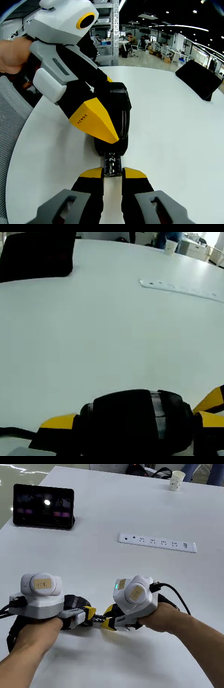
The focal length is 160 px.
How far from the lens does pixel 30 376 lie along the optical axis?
0.618 ft

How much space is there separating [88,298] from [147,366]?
0.192 meters

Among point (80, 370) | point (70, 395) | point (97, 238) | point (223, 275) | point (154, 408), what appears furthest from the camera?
point (97, 238)

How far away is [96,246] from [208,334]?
682 millimetres

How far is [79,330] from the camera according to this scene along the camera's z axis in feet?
0.843

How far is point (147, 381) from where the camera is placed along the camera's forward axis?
0.663ft

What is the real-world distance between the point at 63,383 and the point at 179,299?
344mm

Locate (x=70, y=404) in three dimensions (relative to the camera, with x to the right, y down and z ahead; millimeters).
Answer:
(-50, 68, 171)

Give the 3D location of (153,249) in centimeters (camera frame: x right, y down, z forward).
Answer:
(23.0, -58.4, 82.8)

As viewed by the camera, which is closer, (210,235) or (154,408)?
(154,408)

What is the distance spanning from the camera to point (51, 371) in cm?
19.9

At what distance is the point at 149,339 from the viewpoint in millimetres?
259

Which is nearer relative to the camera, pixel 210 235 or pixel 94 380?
pixel 94 380

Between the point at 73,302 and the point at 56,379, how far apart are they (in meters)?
0.177

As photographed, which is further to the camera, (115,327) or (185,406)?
(115,327)

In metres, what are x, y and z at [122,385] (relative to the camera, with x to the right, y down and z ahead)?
(0.013, 0.052, 0.196)

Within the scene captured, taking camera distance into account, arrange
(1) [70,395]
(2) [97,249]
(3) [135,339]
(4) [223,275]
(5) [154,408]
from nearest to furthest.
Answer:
(5) [154,408] → (1) [70,395] → (3) [135,339] → (2) [97,249] → (4) [223,275]

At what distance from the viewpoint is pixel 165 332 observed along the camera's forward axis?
0.276 meters

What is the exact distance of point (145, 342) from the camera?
25.1 centimetres

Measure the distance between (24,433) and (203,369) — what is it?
263mm

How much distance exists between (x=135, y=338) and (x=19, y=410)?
0.659 feet

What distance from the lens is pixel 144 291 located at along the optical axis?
0.379 m

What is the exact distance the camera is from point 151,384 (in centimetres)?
19.9
